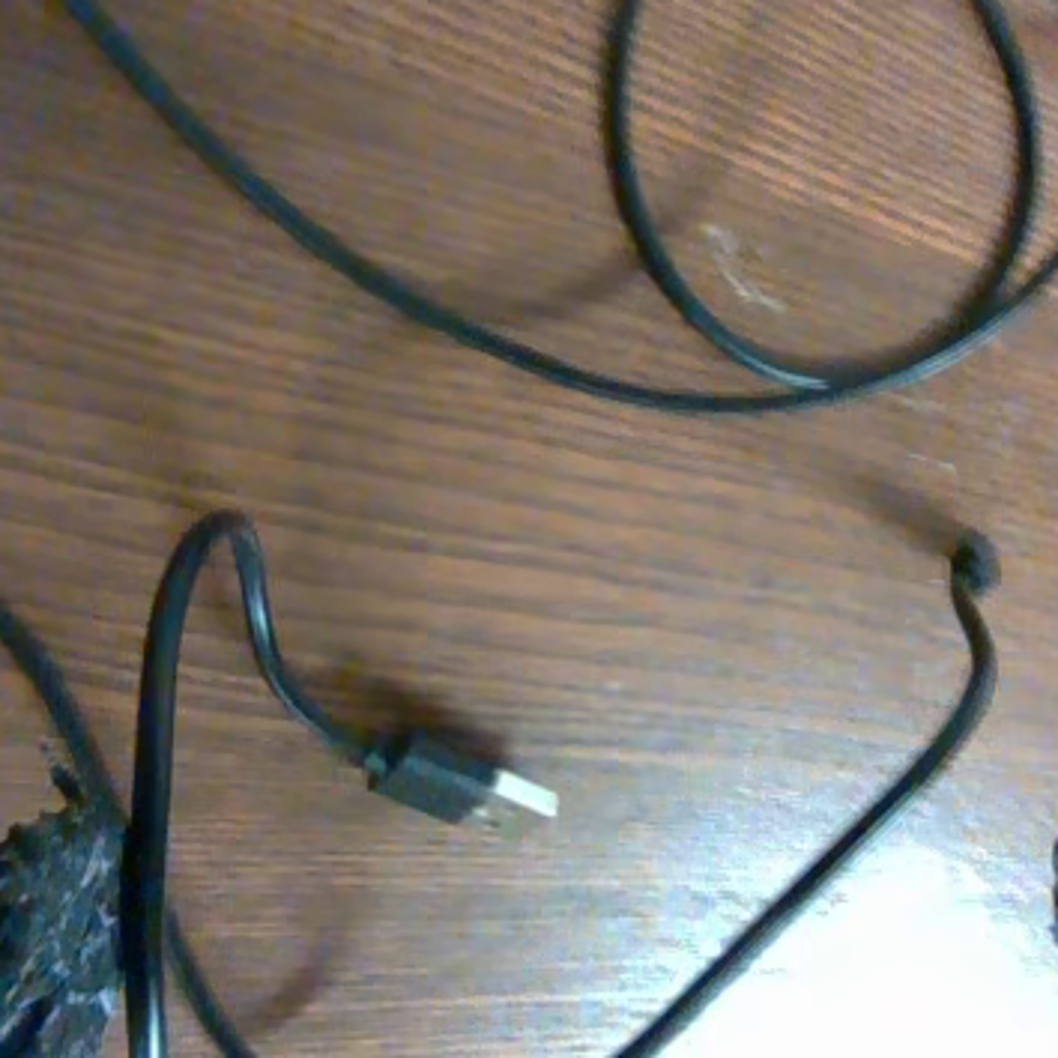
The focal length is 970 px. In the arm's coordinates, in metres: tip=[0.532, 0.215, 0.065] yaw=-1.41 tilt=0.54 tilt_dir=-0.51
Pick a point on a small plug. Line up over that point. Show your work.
Small plug: at (422, 775)
Spot straight below the gripper: (460, 701)
Gap right in the picture ≈ -0.008 m
Gap up in the picture ≈ -0.011 m
Picture right, in the arm's axes = (cos(yaw), sin(yaw)) = (cos(-1.41), sin(-1.41)) = (0.160, -0.987)
Picture up, in the arm's axes = (-sin(yaw), cos(yaw)) = (0.987, 0.160)
Move = gap right * picture right + gap up * picture up = -0.008 * (0.160, -0.987) + (-0.011) * (0.987, 0.160) = (-0.012, 0.006) m
New position = tip + move = (0.532, 0.215) + (-0.012, 0.006) = (0.520, 0.221) m
Distance to move = sqrt((-0.012)^2 + 0.006^2) = 0.013 m
Lined up before the move (within 0.02 m)? 0.013 < 0.02, so yes
